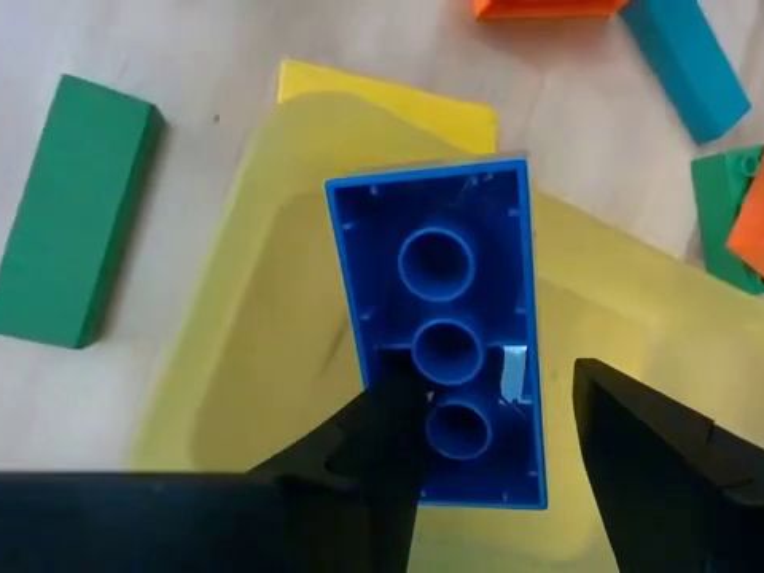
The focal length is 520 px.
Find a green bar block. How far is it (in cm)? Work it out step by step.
Location: (105, 126)
Edges: (36, 341), (114, 92)
Size in pixels = sqrt((114 - 36)^2 + (341 - 92)^2) = 261 px
Real size ≈ 7.3 cm
Depth = focal length * real size / size in pixels = 520 * 7.3 / 261 = 14.5 cm
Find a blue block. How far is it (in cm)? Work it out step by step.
Location: (430, 222)
Edges: (426, 168), (448, 503)
Size in pixels = sqrt((448 - 426)^2 + (503 - 168)^2) = 336 px
Real size ≈ 6.0 cm
Depth = focal length * real size / size in pixels = 520 * 6.0 / 336 = 9.3 cm
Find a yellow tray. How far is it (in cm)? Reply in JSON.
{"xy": [635, 311], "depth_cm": 22.5}
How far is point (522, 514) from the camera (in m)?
0.209
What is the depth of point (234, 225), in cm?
17.0
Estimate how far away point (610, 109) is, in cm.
21.7
